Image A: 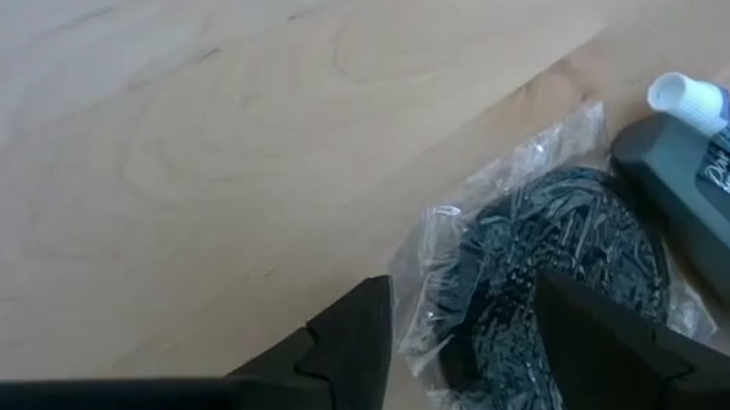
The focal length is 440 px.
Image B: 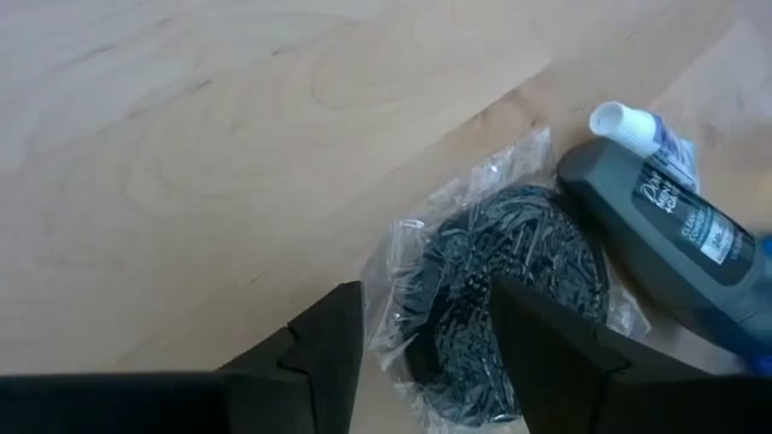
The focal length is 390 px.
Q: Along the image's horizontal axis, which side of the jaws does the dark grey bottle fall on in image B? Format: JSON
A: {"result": "right"}
